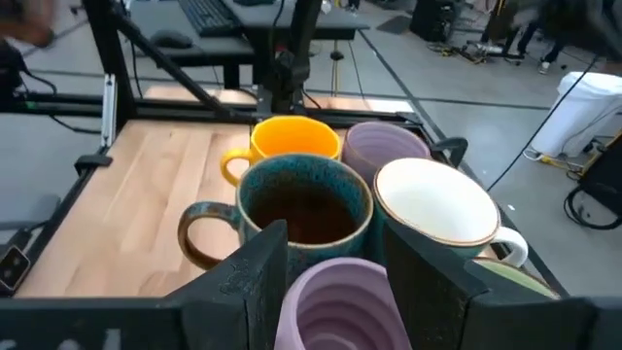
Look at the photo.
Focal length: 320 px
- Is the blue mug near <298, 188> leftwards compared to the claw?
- yes
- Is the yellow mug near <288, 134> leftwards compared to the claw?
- yes
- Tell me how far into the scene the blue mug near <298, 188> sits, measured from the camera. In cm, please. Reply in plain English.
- The photo places the blue mug near <298, 188> at a depth of 27.6 centimeters.
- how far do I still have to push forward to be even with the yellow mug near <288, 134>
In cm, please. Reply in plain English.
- The yellow mug near <288, 134> lies ahead of the gripper tips, along the gripper axis, by 24.3 centimeters.
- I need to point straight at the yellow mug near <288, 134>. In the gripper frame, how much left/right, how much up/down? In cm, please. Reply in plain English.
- Aligning the claw with the yellow mug near <288, 134> in the tool frame takes 3.4 centimeters left and 2.2 centimeters down.
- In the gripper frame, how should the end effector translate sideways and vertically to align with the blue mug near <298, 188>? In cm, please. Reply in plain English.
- To line the gripper up with the blue mug near <298, 188> in its own frame, it should move 2.0 centimeters left and 5.0 centimeters down.
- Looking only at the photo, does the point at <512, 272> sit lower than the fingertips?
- Yes.
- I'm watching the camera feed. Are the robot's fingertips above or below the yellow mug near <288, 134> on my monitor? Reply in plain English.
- In the frame, the robot's fingertips are below the yellow mug near <288, 134>.
